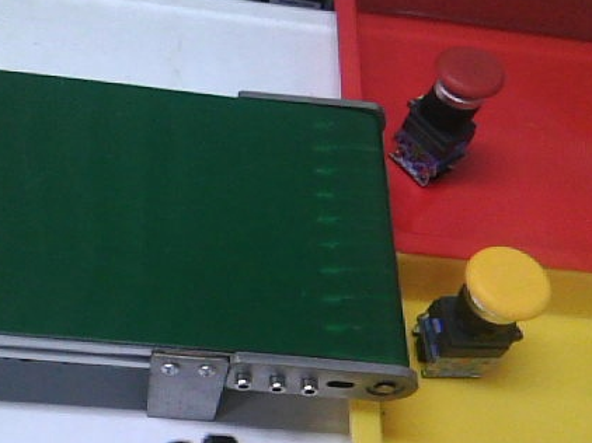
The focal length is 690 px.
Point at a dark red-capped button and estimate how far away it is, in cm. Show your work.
Pixel: (472, 72)
Opposite edges: (438, 73), (504, 73)
Size in pixels = 504 - 438 = 66 px
Actual size ≈ 3.6 cm
Depth = focal length * actual size / size in pixels = 690 * 3.6 / 66 = 37.6 cm
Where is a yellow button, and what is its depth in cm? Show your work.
Pixel: (508, 285)
Opposite edges: (495, 247), (519, 320)
Size in pixels = sqrt((519 - 495)^2 + (320 - 247)^2) = 77 px
Actual size ≈ 3.6 cm
Depth = focal length * actual size / size in pixels = 690 * 3.6 / 77 = 32.3 cm
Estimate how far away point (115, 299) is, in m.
0.291
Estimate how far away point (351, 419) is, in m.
0.324
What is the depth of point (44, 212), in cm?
31.0
